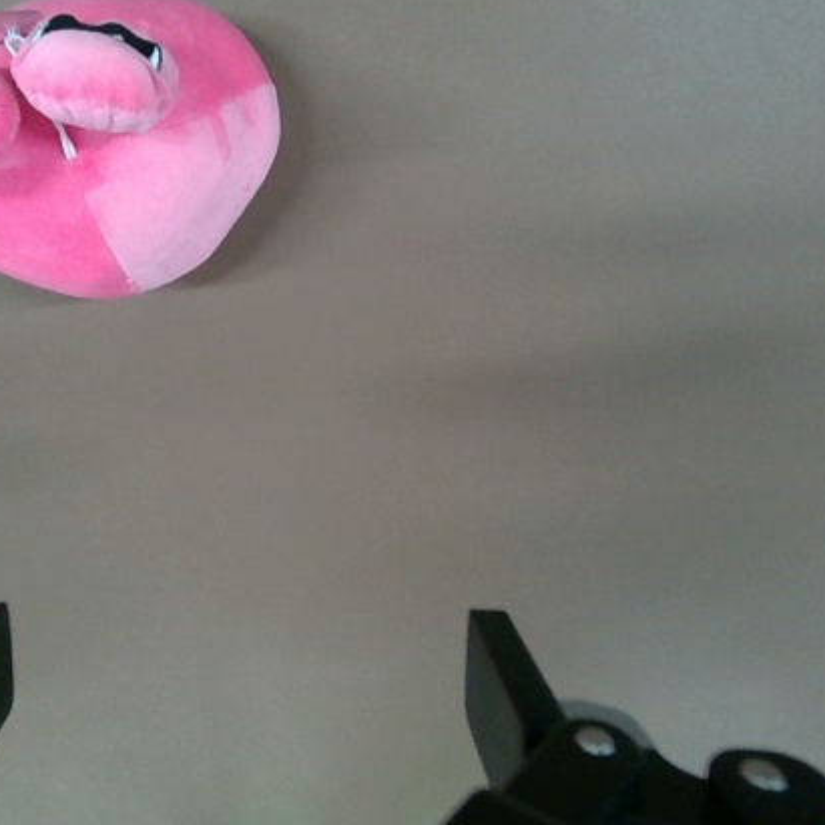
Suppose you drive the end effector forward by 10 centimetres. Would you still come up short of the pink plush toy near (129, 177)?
Yes.

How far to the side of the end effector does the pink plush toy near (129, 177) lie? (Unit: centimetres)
It comes to 5.8 centimetres to the left.

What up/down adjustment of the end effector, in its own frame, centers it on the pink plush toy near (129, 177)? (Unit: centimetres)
Shift 11.1 centimetres up.

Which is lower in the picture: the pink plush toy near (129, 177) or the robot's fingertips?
The robot's fingertips are lower in the picture.

